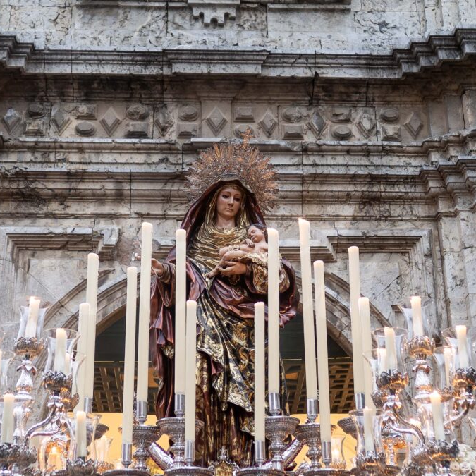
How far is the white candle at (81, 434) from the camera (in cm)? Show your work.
Edges: (81, 410), (81, 458)
True span ≈ 17.8 cm
Span in pixels = 458 − 410 = 48 px
Focal length ≈ 950 px
Distance = focal length × true span ÷ span in pixels = 950 × 17.8 ÷ 48 = 352.3 cm
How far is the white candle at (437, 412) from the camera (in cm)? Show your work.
Edges: (434, 390), (440, 441)
True span ≈ 18.4 cm
Span in pixels = √((440 − 434)² + (441 − 390)²) = 51 px
Distance = focal length × true span ÷ span in pixels = 950 × 18.4 ÷ 51 = 342.7 cm
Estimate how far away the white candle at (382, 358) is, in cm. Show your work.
Edges: (381, 347), (383, 372)
True span ≈ 9.8 cm
Span in pixels = √((383 − 381)² + (372 − 347)²) = 25 px
Distance = focal length × true span ÷ span in pixels = 950 × 9.8 ÷ 25 = 372.4 cm
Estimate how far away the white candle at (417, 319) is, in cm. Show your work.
Edges: (415, 295), (419, 337)
True span ≈ 17.0 cm
Span in pixels = √((419 − 415)² + (337 − 295)²) = 42 px
Distance = focal length × true span ÷ span in pixels = 950 × 17.0 ÷ 42 = 384.5 cm
